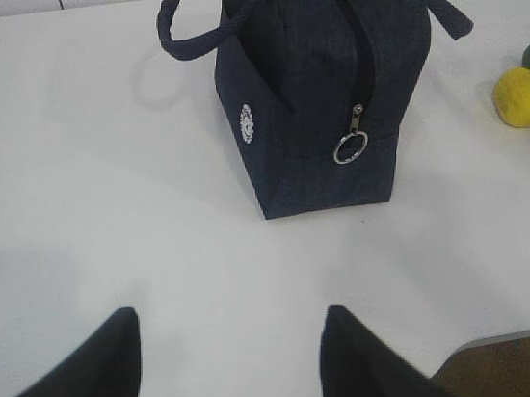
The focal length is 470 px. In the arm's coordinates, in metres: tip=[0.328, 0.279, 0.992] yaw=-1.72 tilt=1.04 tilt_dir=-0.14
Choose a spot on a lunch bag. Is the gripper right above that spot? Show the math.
Lunch bag: pixel (318, 107)
Where the gripper would land: below the picture
Offset right in the picture ≈ 0.067 m
Offset up in the picture ≈ 0.236 m
Picture right, in the arm's axes = (cos(yaw), sin(yaw)) = (cos(-1.72), sin(-1.72)) = (-0.149, -0.989)
Picture up, in the arm's axes = (-sin(yaw), cos(yaw)) = (0.989, -0.149)
Move = offset right × picture right + offset up × picture up = 0.067 × (-0.149, -0.989) + 0.236 × (0.989, -0.149) = (0.223, -0.101) m
Target = tip + move = (0.328, 0.279) + (0.223, -0.101) = (0.551, 0.178) m
Length of the move = √(0.223² + (-0.101)²) = 0.245 m
Lined up (within 0.02 m)? 0.245 ≥ 0.02, so no
